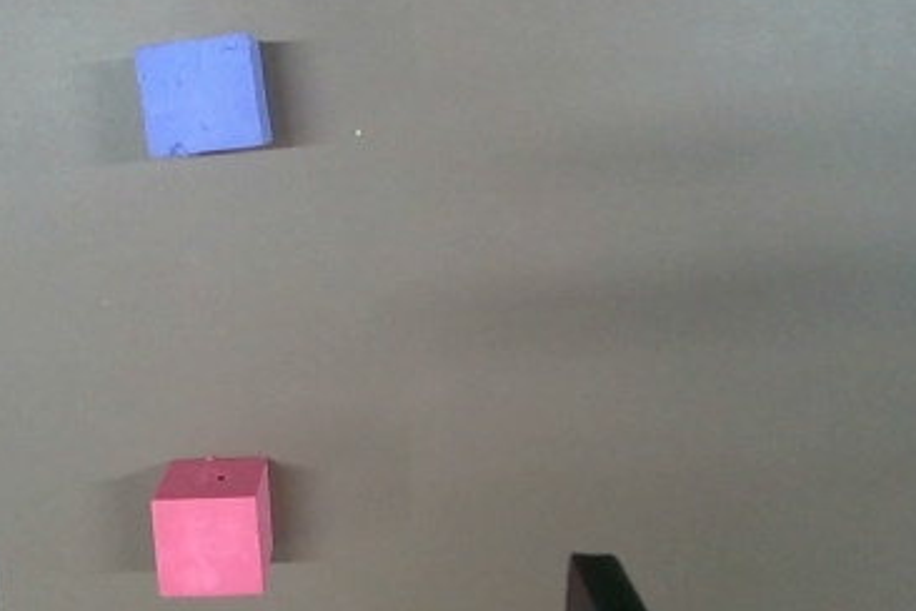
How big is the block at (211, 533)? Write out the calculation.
Physical size ~ 7.8 cm
Endpoints: (211, 459), (211, 594)
Apparent size = 594 - 459 = 135 px
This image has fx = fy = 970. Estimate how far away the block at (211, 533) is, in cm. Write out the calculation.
Depth = focal length * physical size / apparent size = 970 * 7.8 / 135 = 56.0 cm
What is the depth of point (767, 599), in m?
0.61
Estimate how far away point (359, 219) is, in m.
0.58
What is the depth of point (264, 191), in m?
0.58
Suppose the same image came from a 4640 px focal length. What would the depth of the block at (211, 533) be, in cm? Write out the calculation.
Depth = focal length * physical size / apparent size = 4640 * 7.8 / 135 = 268.1 cm
